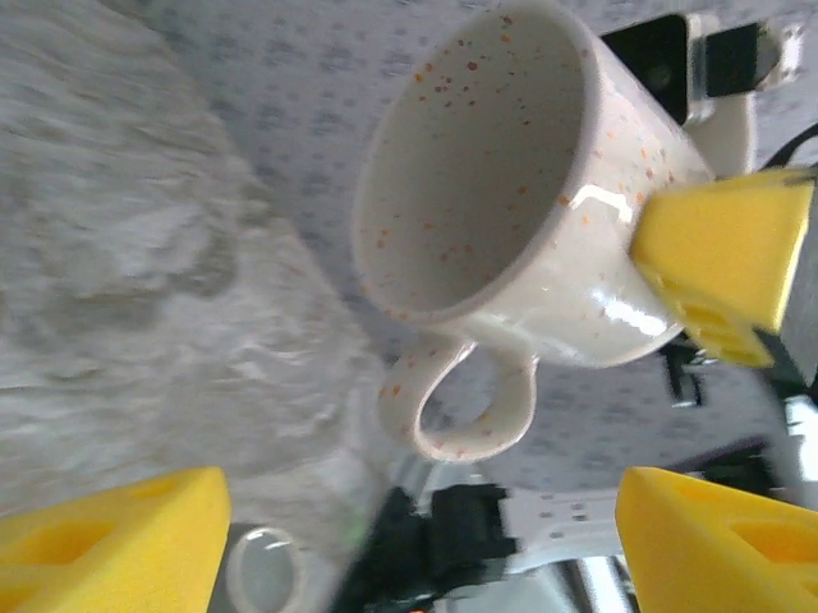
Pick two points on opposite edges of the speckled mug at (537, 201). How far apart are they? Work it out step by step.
True size: about 8.8 cm
Opposite edges: (380, 307), (667, 115)
Size in pixels = sqrt((667 - 380)^2 + (307 - 115)^2) = 345 px
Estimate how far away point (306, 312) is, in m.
0.62
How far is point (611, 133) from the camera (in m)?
0.10
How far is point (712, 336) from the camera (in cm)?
13.4
